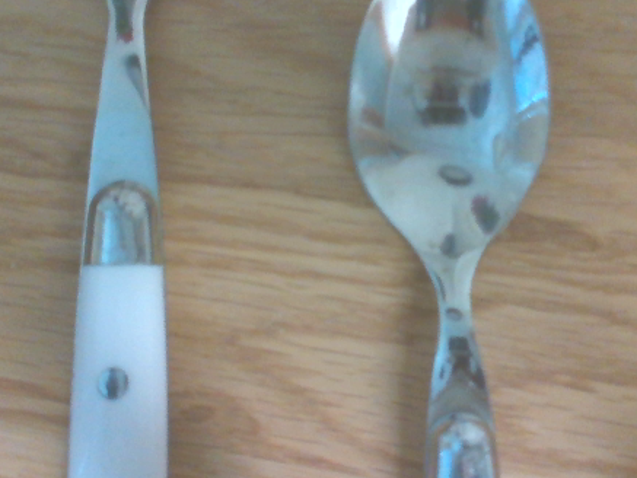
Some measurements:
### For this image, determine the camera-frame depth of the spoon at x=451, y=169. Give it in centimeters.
About 14.6 cm.

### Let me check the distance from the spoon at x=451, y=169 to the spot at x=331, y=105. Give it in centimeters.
About 2.7 cm apart.

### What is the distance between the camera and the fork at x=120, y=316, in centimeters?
It's about 14.6 cm away.

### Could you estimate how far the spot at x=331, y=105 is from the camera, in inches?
Roughly 6.3 in.

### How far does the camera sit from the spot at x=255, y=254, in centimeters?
It's about 15.9 cm away.

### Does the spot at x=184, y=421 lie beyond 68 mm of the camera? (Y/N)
Y

